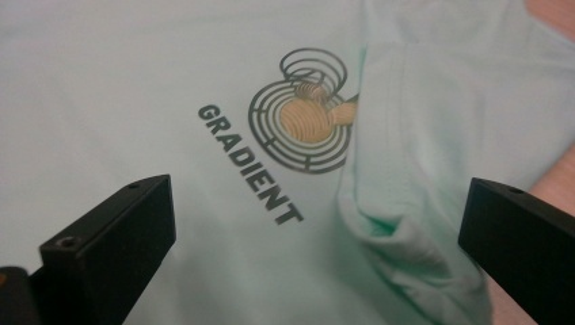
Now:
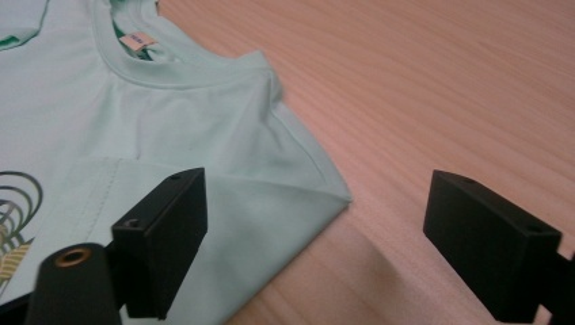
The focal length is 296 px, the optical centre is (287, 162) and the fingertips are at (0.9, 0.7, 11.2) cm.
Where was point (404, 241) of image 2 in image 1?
out of view
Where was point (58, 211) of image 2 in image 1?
[368, 78]
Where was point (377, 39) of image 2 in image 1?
out of view
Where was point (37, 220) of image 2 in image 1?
[349, 85]
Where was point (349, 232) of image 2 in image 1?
out of view
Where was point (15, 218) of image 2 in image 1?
[329, 83]
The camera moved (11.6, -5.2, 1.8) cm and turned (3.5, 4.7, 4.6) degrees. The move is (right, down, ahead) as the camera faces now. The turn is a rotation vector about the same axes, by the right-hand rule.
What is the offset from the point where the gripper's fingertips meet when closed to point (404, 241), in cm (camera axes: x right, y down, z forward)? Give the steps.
In image 1: out of view, so can't triangulate
Estimated depth: about 11.9 cm
Right of the camera = (x - centre x) * depth / focal length = (404 - 287) * 11.9 / 296 = 4.7 cm
Down from the camera = (y - centre y) * depth / focal length = (241 - 162) * 11.9 / 296 = 3.2 cm
From the fingertips = (right, down, depth) - fingertips = (4.7, 3.2, 11.9) - (0.9, 0.7, 11.2) = (3.8, 2.5, 0.7) cm
Between the fingers? no
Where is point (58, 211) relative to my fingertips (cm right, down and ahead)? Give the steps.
In image 1: (368, 78)
Lens distortion: small
With the camera's turn undone = (368, 78) rotated by (-3.5, -4.7, -4.6) degrees = (335, 93)
Disparity in x = 335 - 58 = 277 px
Pixels from centre = 335 - 287 = 48 px
Depth = (focal length * move right - pixels from centre * move ahead) / disparity = (296 * 11.6 - 48 * 1.8) / 277 = (3433.6 - 86.4) / 277 = 3347.2 / 277 = 12.1 cm
Right of the camera = (x - centre x) * depth / focal length = (58 - 287) * 12.1 / 296 = -9.4 cm
Down from the camera = (y - centre y) * depth / focal length = (211 - 162) * 12.1 / 296 = 2.0 cm
From the fingertips = (right, down, depth) - fingertips = (-9.4, 2.0, 12.1) - (0.9, 0.7, 11.2) = (-10.3, 1.3, 0.9) cm
Between the fingers? no
